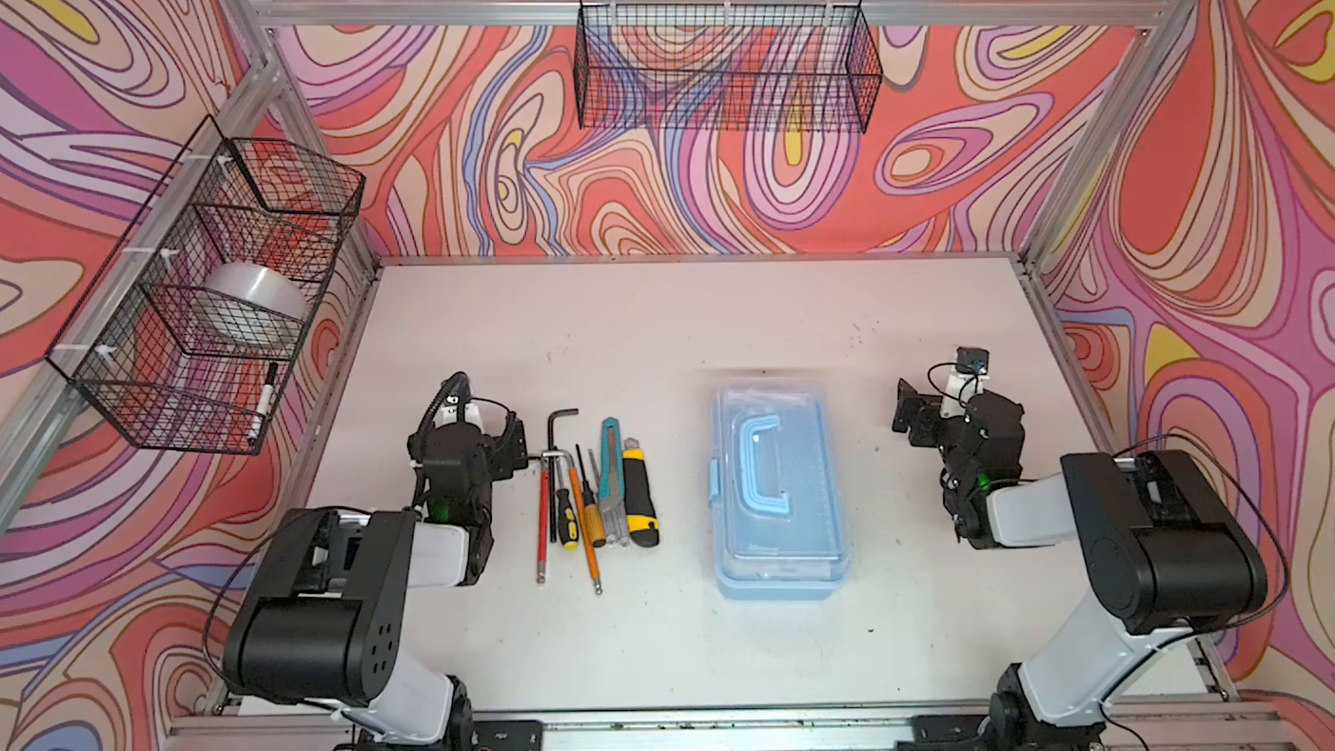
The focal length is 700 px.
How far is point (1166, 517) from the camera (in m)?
0.553
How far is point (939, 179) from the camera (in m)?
1.175
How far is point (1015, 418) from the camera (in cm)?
75.8
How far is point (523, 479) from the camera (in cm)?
96.8
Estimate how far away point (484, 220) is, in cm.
121.6
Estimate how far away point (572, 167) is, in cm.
114.1
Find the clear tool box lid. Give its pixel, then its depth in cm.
(775, 493), 81.5 cm
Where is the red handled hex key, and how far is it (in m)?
(543, 491), 0.939 m
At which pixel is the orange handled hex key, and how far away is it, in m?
(570, 466), 0.972 m
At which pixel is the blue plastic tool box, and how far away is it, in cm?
(776, 503), 81.1 cm
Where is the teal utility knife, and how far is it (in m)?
(612, 445), 0.984 m
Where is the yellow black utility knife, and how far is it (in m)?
(640, 516), 0.917 m
